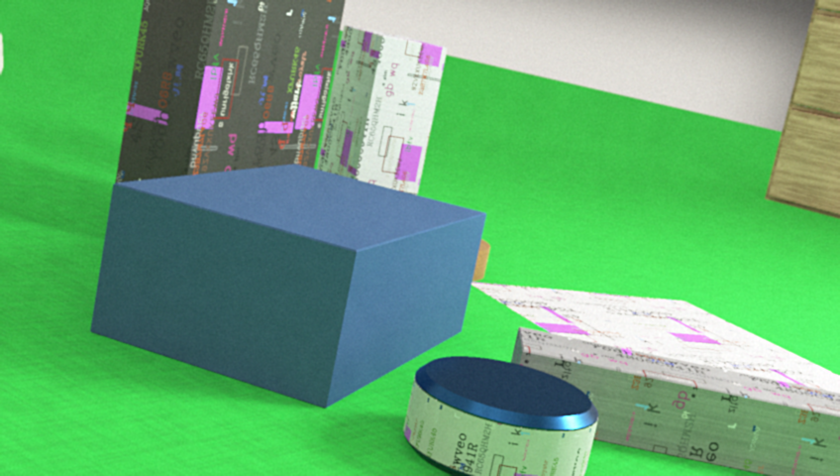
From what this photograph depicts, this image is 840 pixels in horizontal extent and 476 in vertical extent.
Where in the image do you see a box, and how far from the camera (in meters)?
(381, 108), 0.983 meters

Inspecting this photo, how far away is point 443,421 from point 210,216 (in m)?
0.156

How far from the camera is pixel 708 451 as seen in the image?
0.605m

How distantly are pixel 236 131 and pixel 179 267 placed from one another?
26.2 cm

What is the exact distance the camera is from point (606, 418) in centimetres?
60.4

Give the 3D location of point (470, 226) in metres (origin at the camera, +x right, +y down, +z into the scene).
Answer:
(0.030, -0.007, 0.720)

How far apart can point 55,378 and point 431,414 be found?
0.555 feet

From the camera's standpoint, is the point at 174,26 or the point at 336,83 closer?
the point at 174,26

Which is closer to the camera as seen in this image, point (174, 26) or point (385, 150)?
point (174, 26)

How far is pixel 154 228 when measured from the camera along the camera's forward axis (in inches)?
23.34

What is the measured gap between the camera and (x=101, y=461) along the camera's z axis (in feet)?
1.516

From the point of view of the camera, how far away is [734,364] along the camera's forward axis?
82.6 centimetres

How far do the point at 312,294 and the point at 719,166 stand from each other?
2122mm

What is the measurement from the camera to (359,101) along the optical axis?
1002mm

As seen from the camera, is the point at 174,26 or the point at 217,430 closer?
the point at 217,430

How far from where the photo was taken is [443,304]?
70.9 centimetres

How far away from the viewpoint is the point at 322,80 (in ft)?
3.021

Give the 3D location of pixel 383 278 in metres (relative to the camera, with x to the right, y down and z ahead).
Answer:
(-0.018, 0.020, 0.600)
